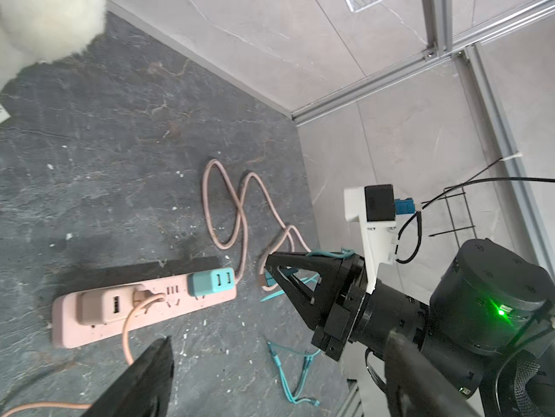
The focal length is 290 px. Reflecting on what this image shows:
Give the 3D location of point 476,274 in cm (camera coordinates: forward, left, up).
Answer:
(20.5, -13.9, -4.3)

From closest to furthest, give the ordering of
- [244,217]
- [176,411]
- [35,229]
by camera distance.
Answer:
[35,229]
[176,411]
[244,217]

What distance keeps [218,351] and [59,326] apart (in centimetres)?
22.3

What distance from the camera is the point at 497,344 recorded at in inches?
8.78

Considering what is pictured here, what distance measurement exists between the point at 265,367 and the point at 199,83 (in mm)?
481

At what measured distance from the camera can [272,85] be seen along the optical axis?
71.6 cm

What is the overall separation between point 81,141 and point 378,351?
371 mm

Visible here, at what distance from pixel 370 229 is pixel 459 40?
0.649m

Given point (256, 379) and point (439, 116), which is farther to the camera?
point (439, 116)

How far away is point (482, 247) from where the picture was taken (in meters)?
0.221

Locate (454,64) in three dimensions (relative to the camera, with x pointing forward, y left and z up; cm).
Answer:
(69.5, -43.5, 33.2)

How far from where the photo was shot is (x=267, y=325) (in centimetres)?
53.4

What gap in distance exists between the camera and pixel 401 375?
0.253 ft

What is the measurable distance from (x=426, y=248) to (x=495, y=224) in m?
0.153

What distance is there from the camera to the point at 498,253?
0.718 ft

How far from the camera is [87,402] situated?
0.282 m

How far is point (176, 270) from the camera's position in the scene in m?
0.395

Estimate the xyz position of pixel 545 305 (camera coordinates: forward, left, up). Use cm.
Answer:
(20.2, -18.5, -6.2)

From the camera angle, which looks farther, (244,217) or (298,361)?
(298,361)

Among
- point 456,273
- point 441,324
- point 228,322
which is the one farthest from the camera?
point 228,322

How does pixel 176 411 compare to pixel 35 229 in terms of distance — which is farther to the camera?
pixel 176 411

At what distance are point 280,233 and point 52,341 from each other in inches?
17.23

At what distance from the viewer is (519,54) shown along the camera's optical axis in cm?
62.5
